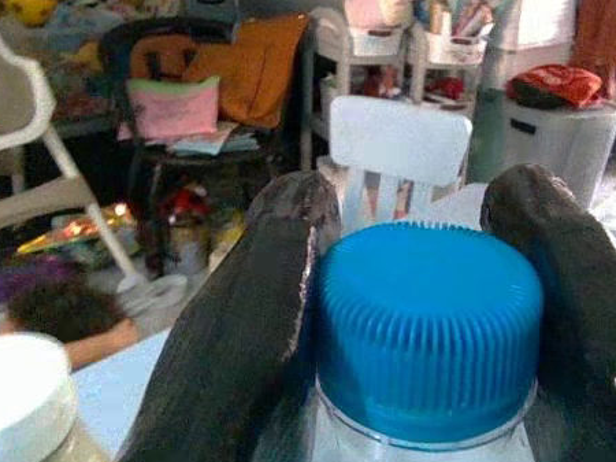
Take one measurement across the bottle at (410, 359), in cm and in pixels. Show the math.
Real size ≈ 2.6 cm
Edges: (317, 356), (535, 365)
Size in the image = √((535 - 317)² + (365 - 356)²) = 218 px
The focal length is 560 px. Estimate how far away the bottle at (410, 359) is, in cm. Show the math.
Depth = focal length · real size / size in the image = 560 · 2.6 / 218 = 6.7 cm
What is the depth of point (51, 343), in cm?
16.1
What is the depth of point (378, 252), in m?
0.075
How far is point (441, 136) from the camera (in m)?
1.231
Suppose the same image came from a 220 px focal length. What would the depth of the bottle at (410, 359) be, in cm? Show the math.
Depth = focal length · real size / size in the image = 220 · 2.6 / 218 = 2.6 cm
